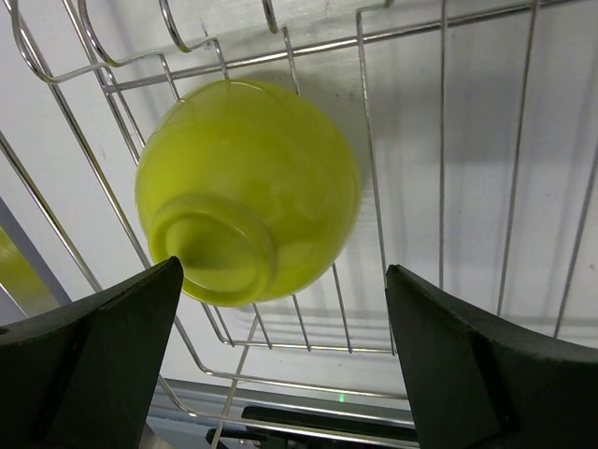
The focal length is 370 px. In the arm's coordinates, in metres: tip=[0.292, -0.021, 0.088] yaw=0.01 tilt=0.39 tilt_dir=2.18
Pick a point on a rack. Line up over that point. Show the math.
Rack: pixel (103, 65)
Going straight down, the gripper lands at: (283, 270)
Error right in the picture: about -0.113 m
Error up in the picture: about 0.065 m
Picture right, in the arm's axes = (cos(yaw), sin(yaw)) = (cos(0.01), sin(0.01)) = (1.000, 0.010)
Picture up, in the arm's axes = (-sin(yaw), cos(yaw)) = (-0.010, 1.000)
Move = error right * picture right + error up * picture up = -0.113 * (1.000, 0.010) + 0.065 * (-0.010, 1.000) = (-0.114, 0.064) m
Goal = tip + move = (0.292, -0.021) + (-0.114, 0.064) = (0.178, 0.043) m
Length of the move = sqrt((-0.114)^2 + 0.064^2) = 0.131 m
Lined up to begin with (within 0.02 m)? 0.131 >= 0.02, so no
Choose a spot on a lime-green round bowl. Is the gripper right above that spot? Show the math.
Lime-green round bowl: pixel (248, 191)
Going straight down, the gripper lands at: (283, 270)
Error right in the picture: about -0.013 m
Error up in the picture: about 0.034 m
Picture right, in the arm's axes = (cos(yaw), sin(yaw)) = (cos(0.01), sin(0.01)) = (1.000, 0.010)
Picture up, in the arm's axes = (-sin(yaw), cos(yaw)) = (-0.010, 1.000)
Move = error right * picture right + error up * picture up = -0.013 * (1.000, 0.010) + 0.034 * (-0.010, 1.000) = (-0.013, 0.034) m
Goal = tip + move = (0.292, -0.021) + (-0.013, 0.034) = (0.279, 0.013) m
Length of the move = sqrt((-0.013)^2 + 0.034^2) = 0.036 m
Lined up (within 0.02 m)? 0.036 >= 0.02, so no
